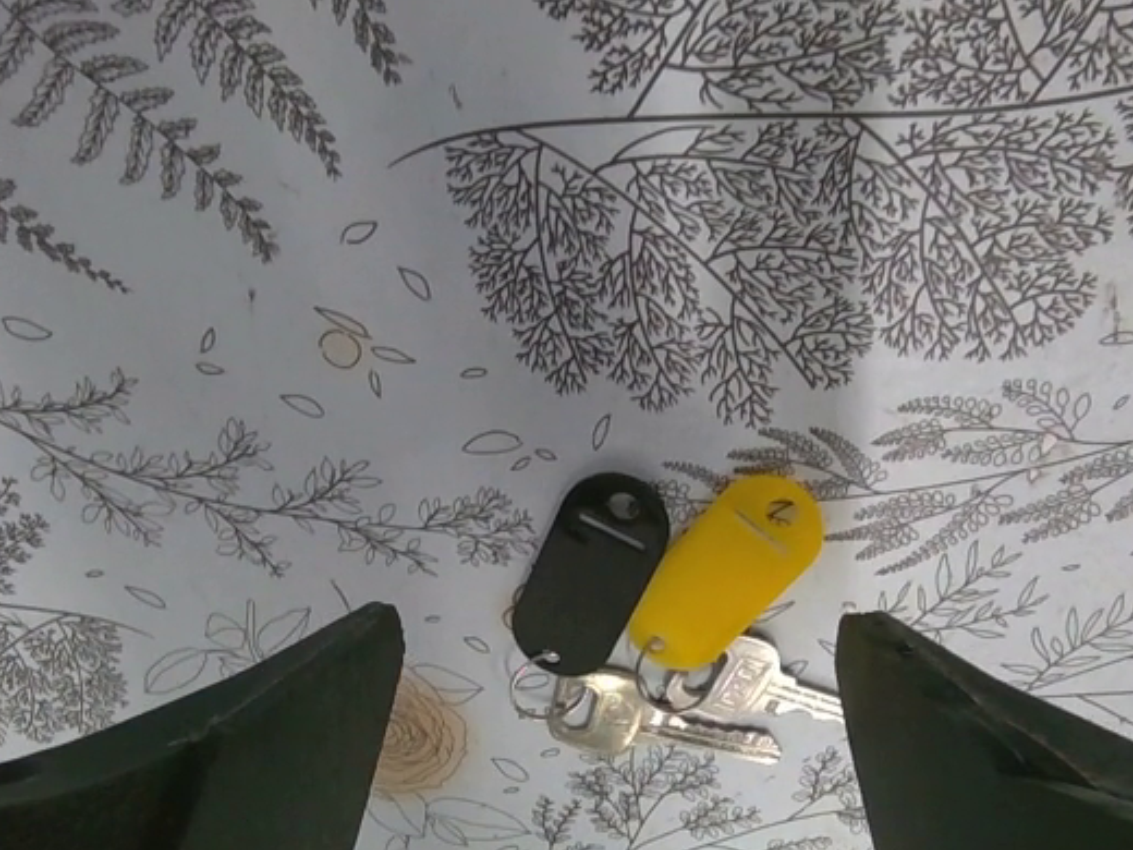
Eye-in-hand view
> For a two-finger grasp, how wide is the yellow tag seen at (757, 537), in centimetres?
2.2 cm
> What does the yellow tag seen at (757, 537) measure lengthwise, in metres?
0.047 m
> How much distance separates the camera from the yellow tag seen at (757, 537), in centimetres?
16.3 cm
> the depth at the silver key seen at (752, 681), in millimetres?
182 mm
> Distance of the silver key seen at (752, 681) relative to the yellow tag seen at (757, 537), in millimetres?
37 mm
